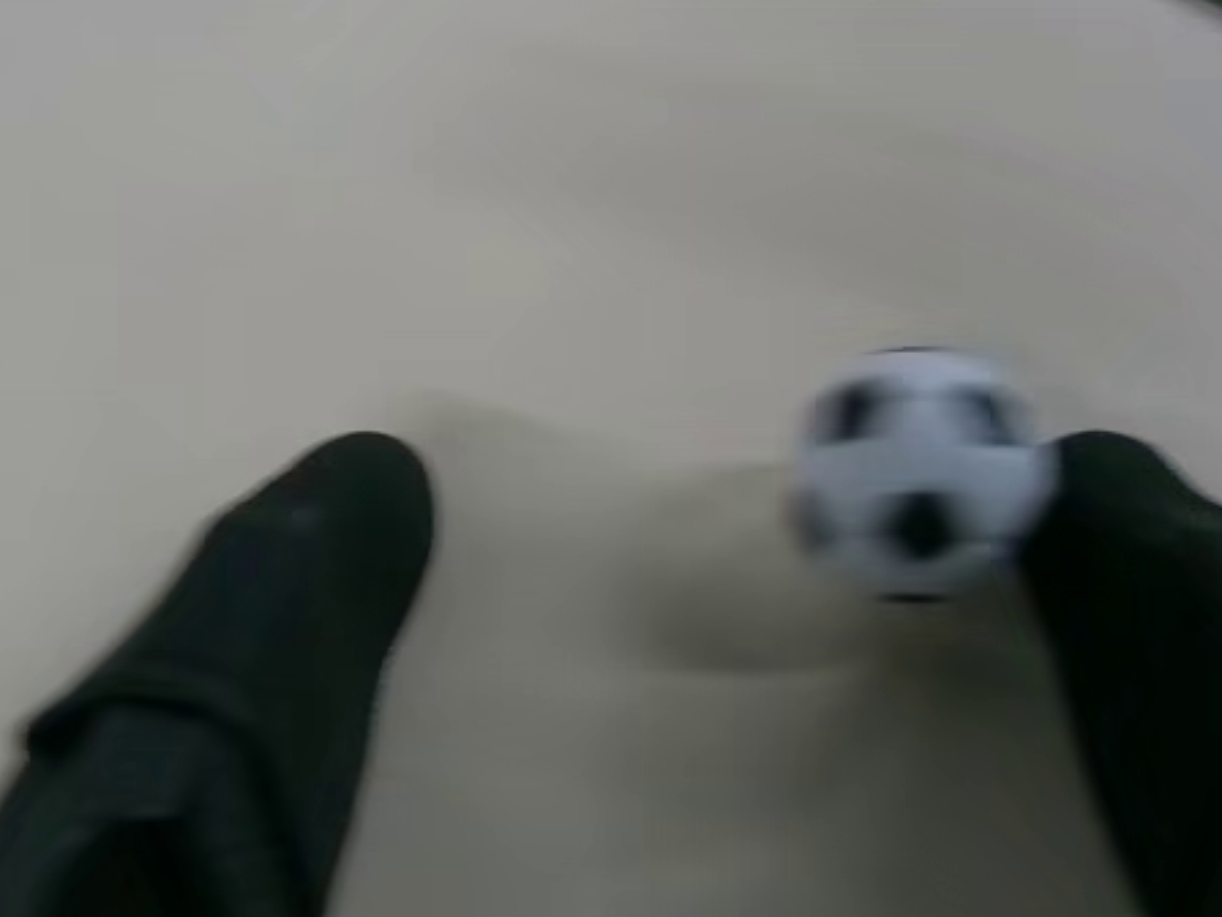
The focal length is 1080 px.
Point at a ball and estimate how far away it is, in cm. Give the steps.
Position in the image: (917, 473)
Opposite edges: (820, 556), (1009, 394)
Apparent size = √((1009 - 820)² + (556 - 394)²) = 249 px
Real size ≈ 2.1 cm
Depth = focal length × real size / apparent size = 1080 × 2.1 / 249 = 9.1 cm
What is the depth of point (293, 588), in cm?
7.1
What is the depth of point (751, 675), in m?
0.10
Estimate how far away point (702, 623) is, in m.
0.11
